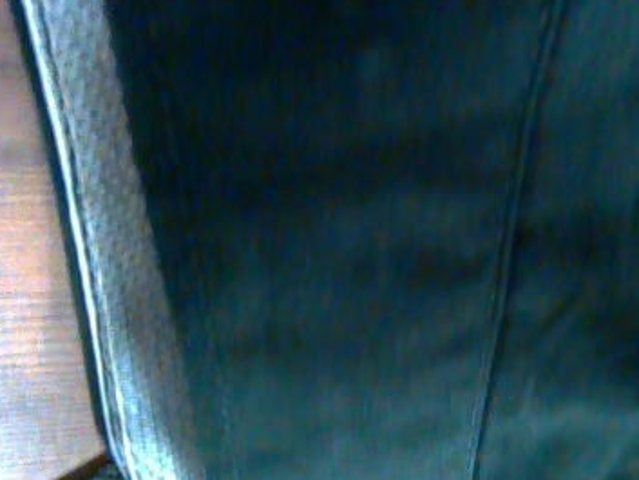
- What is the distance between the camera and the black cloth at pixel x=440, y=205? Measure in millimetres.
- 81 millimetres
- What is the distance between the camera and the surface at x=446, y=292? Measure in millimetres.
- 87 millimetres
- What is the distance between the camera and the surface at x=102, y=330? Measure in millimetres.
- 87 millimetres
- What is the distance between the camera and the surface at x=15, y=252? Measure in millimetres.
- 87 millimetres
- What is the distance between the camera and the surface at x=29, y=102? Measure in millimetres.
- 79 millimetres
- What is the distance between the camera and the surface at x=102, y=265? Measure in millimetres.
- 83 millimetres
